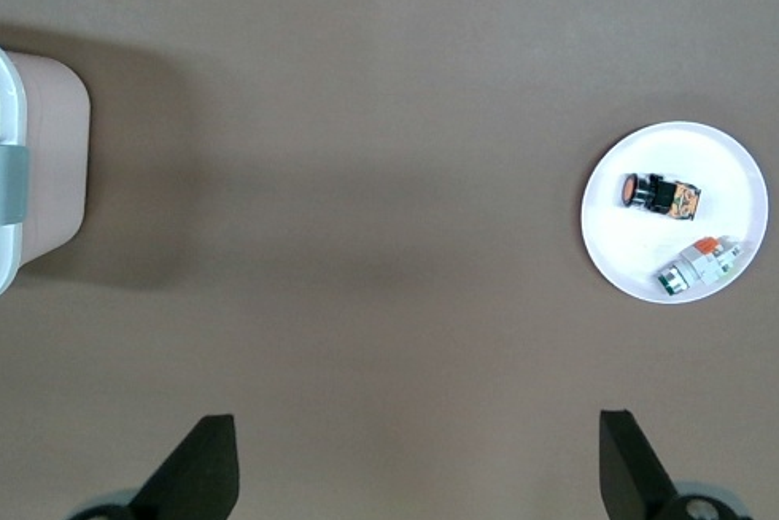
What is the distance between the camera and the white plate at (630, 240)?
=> Around 0.629 m.
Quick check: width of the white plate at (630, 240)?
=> My estimate is 0.183 m.
